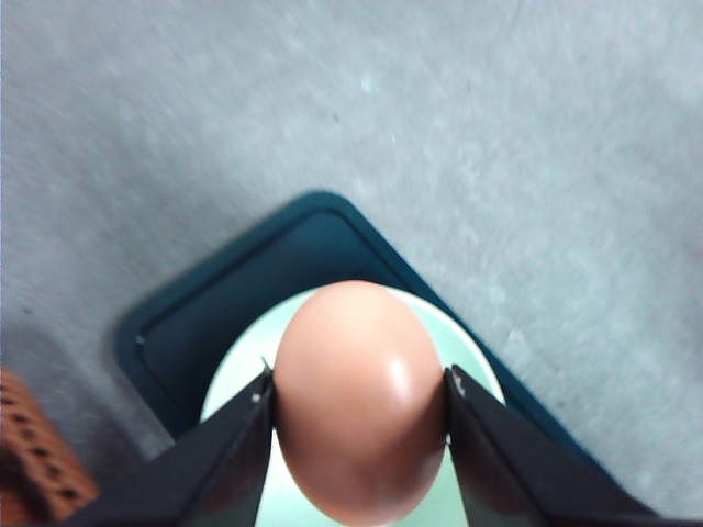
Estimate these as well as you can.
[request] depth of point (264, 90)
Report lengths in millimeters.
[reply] 360 mm.
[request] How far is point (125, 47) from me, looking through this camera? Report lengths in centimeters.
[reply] Estimated at 35.8 cm.
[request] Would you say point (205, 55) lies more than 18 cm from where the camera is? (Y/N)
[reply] Y
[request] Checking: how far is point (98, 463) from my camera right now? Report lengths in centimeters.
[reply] Around 25.6 cm.
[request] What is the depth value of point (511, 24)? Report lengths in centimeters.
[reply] Looks like 41.8 cm.
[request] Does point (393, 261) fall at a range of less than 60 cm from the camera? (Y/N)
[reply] Y
